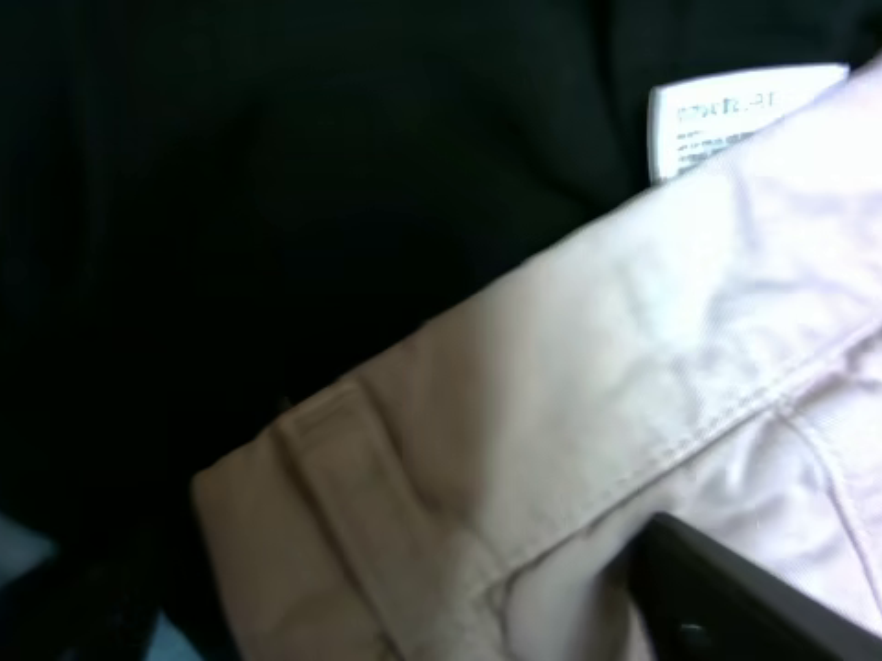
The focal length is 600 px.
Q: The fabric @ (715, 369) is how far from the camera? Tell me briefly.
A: That's 92 millimeters.
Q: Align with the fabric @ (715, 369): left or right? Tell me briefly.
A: Pretty sure it's right.
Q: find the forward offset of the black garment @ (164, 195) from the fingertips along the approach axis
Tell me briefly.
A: Roughly 5 millimeters.
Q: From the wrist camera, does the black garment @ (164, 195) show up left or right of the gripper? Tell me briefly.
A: I'm going with left.
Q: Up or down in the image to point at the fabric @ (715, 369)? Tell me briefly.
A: Up, in the image.
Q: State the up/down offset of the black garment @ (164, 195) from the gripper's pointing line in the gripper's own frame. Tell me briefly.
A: 55 millimeters up in the wrist view.
